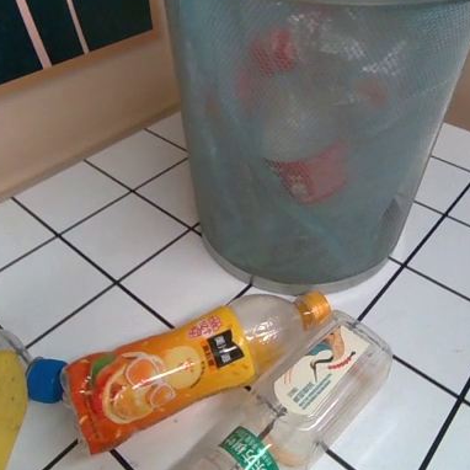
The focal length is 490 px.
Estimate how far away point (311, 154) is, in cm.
33.8
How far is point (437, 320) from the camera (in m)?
0.43
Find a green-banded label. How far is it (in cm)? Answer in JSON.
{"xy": [247, 449], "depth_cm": 30.2}
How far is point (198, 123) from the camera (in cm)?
36.8
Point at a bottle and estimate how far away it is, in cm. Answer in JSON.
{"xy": [121, 390], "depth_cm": 32.1}
